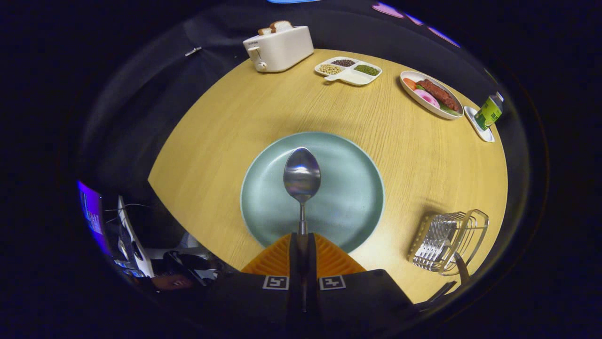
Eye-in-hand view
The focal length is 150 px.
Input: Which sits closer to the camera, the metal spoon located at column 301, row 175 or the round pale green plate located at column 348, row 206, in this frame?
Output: The metal spoon.
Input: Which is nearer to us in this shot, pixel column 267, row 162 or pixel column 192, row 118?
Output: Pixel column 267, row 162.
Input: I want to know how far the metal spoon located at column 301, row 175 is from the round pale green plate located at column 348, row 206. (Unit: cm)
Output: Around 9.4 centimetres.
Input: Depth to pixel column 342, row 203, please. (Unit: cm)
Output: Around 21.1 centimetres.
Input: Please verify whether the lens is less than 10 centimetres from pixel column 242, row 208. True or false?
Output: False.
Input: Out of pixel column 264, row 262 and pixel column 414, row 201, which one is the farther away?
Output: Pixel column 414, row 201.
